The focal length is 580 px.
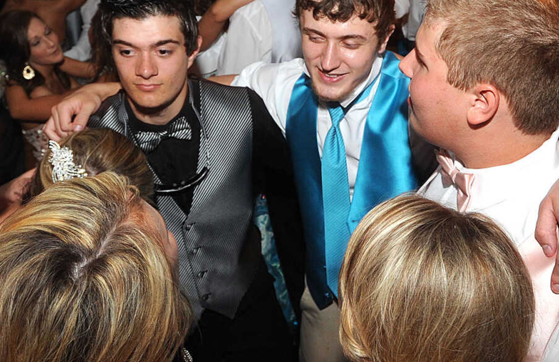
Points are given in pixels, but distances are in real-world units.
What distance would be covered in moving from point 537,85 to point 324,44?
0.72m

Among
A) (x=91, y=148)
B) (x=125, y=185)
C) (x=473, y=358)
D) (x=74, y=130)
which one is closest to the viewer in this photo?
(x=473, y=358)

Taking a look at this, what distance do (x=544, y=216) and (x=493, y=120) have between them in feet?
0.79

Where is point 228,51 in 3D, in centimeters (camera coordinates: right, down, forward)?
(-27, -68, 303)

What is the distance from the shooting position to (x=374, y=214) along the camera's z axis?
103 centimetres

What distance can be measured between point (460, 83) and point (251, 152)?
83cm

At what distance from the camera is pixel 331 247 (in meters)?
1.93

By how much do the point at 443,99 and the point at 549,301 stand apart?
18.9 inches

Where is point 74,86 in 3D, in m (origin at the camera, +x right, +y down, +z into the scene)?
(-1.27, -0.58, 3.51)

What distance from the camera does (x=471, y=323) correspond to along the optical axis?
91 centimetres

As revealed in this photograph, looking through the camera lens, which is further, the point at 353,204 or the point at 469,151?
the point at 353,204

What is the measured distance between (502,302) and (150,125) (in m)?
1.29

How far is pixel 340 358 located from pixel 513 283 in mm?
1164

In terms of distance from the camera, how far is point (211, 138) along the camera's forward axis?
1881mm

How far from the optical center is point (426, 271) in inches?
36.2

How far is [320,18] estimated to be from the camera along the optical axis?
182 cm

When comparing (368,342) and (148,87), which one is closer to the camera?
(368,342)

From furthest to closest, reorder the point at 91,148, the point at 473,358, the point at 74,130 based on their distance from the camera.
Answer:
the point at 74,130
the point at 91,148
the point at 473,358

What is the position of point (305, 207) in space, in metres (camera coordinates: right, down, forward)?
(0.09, 0.09, 2.02)

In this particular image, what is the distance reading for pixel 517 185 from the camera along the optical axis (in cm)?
133

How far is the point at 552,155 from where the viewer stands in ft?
4.44

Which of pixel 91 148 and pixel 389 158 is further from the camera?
pixel 389 158

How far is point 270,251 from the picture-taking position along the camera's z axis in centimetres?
243
